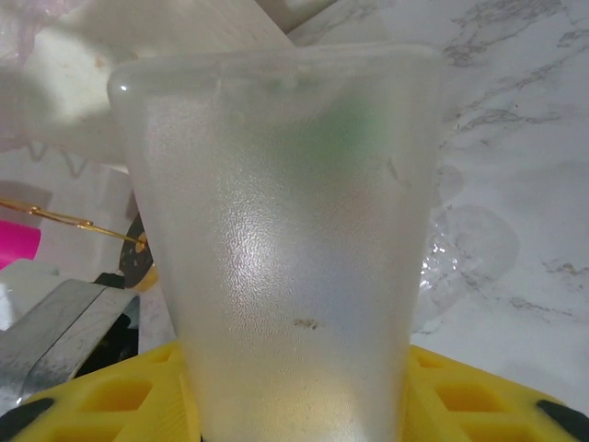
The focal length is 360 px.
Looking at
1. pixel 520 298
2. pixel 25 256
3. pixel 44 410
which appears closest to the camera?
pixel 44 410

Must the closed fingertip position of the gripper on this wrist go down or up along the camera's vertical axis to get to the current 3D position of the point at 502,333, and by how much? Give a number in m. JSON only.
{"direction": "down", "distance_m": 0.032}

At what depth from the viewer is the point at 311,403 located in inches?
2.67

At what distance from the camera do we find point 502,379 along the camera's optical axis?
71 millimetres

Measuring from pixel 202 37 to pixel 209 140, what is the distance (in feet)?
0.935

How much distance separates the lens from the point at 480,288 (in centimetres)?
23.8

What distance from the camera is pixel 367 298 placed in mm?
61

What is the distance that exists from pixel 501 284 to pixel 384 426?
7.61 inches

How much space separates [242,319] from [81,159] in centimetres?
77.4

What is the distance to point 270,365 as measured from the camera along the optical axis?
6.5 cm

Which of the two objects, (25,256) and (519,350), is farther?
(25,256)

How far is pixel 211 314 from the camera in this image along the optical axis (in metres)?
0.063

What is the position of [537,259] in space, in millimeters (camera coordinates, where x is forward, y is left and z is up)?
(221, -150, -22)

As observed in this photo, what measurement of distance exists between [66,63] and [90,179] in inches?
20.54

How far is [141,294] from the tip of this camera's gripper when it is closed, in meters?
0.544

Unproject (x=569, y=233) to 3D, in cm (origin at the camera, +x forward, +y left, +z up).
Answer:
(21.5, -16.5, -0.6)

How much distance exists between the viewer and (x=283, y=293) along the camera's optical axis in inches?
2.38

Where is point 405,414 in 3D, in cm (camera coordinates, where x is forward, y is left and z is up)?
(7.1, -2.2, -3.7)

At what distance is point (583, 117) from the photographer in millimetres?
230

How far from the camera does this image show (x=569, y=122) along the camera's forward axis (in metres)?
0.234

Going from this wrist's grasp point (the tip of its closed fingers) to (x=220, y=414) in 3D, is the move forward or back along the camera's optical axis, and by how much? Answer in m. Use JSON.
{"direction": "back", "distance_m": 0.022}

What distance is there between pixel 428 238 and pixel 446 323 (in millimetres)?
64

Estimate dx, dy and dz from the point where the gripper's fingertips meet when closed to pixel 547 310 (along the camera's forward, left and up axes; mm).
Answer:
(117, -147, -15)

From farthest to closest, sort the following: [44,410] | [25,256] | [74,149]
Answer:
[25,256] → [74,149] → [44,410]

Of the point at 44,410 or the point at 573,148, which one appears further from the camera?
the point at 573,148

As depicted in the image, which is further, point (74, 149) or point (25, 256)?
point (25, 256)

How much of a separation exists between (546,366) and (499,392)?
178 mm
